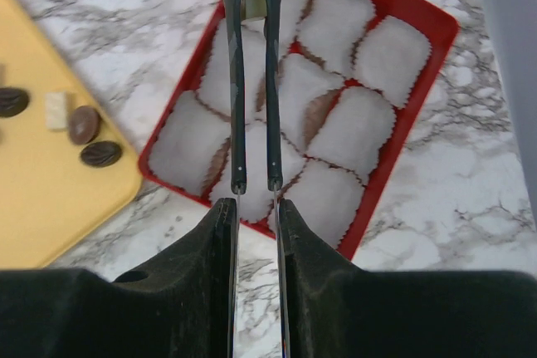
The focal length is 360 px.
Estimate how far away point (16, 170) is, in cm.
33.0
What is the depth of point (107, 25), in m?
0.343
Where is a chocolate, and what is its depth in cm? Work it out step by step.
Location: (6, 102)
Opposite edges: (6, 87), (6, 117)
Size in the image = 117 − 87 = 30 px
Physical size ≈ 2.7 cm
Distance = focal length × physical size / size in the image = 360 × 2.7 / 30 = 32.4 cm
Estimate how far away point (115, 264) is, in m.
0.343
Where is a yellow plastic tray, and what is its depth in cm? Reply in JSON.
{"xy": [13, 199], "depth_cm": 32.9}
